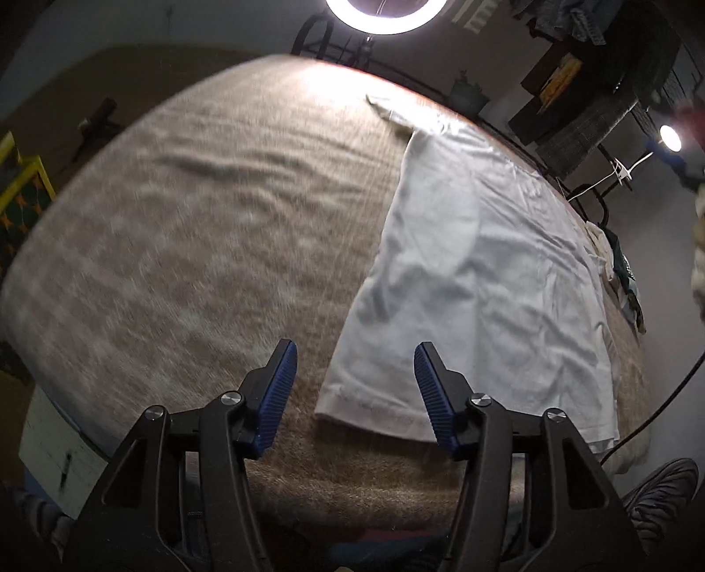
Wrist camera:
Is the camera more than 20 inches away from the spot at pixel x=185, y=154? (Y/N) -> N
Is the camera more than 3.4 inches away from the spot at pixel x=476, y=306? (Y/N) -> Y
Is the camera more than 5.9 inches away from the spot at pixel x=334, y=143? (Y/N) -> Y
